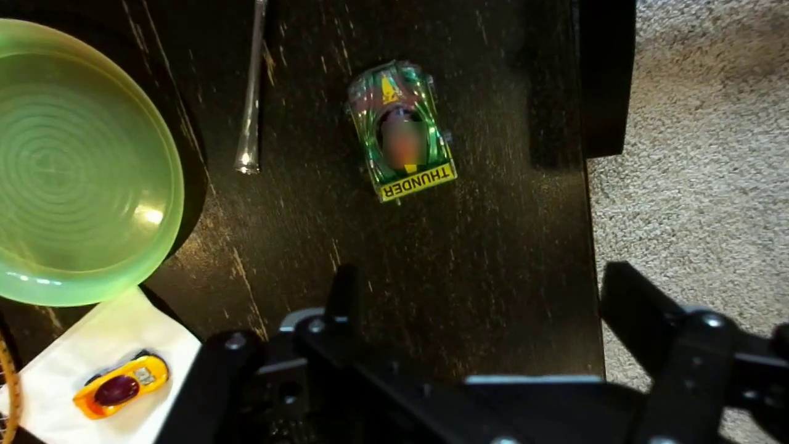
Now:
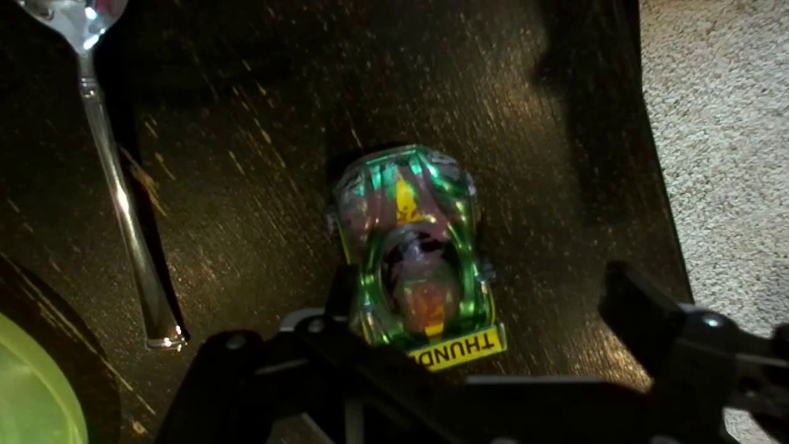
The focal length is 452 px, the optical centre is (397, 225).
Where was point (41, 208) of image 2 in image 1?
[205, 60]
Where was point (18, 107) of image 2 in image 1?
out of view
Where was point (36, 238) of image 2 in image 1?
[195, 78]
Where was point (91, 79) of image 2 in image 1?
out of view
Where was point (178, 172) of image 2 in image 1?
[289, 60]
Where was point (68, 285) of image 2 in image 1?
[202, 113]
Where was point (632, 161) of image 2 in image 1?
[565, 132]
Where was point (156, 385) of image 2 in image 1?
[230, 196]
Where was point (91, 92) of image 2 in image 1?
[261, 0]
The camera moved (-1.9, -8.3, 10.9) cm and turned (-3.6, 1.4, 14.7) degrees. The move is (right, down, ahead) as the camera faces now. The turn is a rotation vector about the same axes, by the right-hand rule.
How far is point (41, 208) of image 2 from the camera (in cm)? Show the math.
In image 1: (205, 60)
Lens distortion: small
Corrected for the turn = (205, 60) rotated by (3.6, -1.4, -14.7) degrees = (147, 83)
Parallax in y = 83 − 208 = -125 px
Pixels from centre = 83 − 225 = -142 px
Depth = (focal length × move down − pixels from centre × move ahead) / parallax = (452 × (-8.3) − (-142) × 10.9) / (-125) = (-3751.6 − (-1547.8)) / (-125) = -2203.8 / (-125) = 17.6 cm
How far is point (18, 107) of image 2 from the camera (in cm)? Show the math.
In image 1: out of view, so can't triangulate
Estimated depth ≈ 16.4 cm
